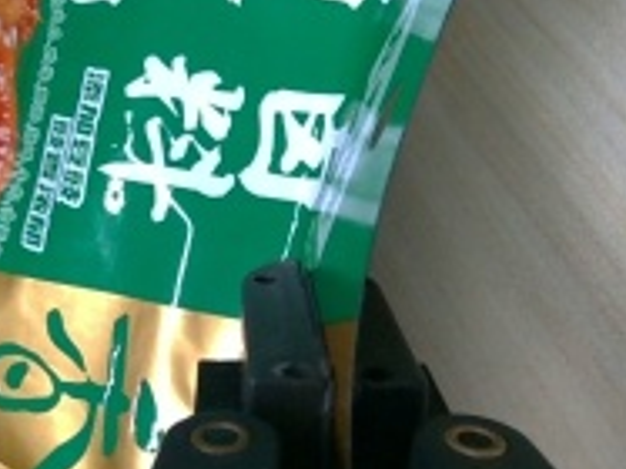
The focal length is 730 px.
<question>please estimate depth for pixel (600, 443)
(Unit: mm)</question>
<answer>Around 112mm</answer>
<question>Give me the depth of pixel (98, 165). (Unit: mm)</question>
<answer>Around 139mm</answer>
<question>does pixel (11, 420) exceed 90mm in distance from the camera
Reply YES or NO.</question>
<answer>YES</answer>
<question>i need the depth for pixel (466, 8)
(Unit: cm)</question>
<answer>Around 13.2cm</answer>
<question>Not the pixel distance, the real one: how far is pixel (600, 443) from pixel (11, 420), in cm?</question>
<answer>Around 10.7cm</answer>
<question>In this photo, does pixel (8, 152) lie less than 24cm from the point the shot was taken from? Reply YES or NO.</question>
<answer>YES</answer>
